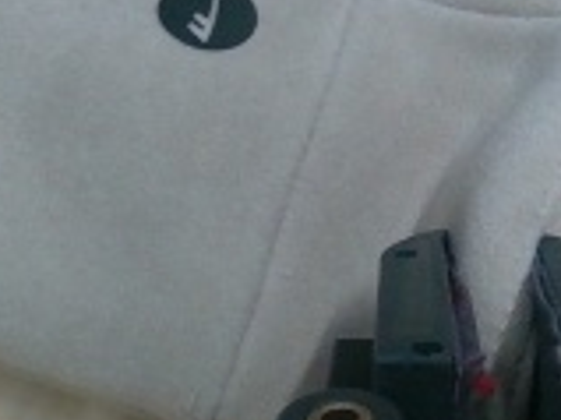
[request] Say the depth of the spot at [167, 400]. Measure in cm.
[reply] 10.4 centimetres
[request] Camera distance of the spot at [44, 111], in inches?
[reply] 5.4 inches
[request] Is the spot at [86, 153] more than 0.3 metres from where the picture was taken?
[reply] nope
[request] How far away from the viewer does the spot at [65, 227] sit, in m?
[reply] 0.122 metres
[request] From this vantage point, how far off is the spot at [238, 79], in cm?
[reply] 14.5 centimetres
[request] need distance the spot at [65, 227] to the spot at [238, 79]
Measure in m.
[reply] 0.043 metres
